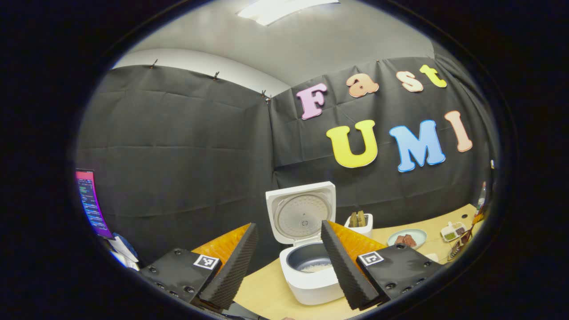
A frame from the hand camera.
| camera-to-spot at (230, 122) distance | 1.011 metres |
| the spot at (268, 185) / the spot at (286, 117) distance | 0.716 metres |
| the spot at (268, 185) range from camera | 1.182 metres |
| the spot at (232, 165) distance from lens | 0.947 metres |
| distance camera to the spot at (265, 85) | 2.336 metres |
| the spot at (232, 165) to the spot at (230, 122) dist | 0.391 metres |
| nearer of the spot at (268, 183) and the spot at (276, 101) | the spot at (268, 183) |
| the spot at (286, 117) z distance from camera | 1.258 metres |
